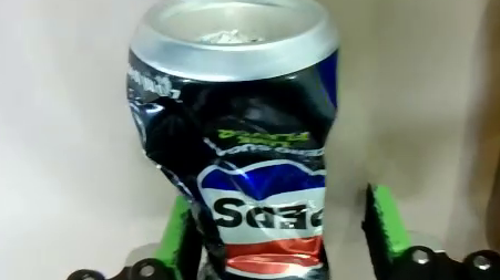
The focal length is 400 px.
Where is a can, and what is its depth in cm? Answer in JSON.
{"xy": [231, 87], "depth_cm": 8.8}
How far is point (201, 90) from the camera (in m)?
0.088
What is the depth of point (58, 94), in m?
0.129
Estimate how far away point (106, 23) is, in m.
0.118
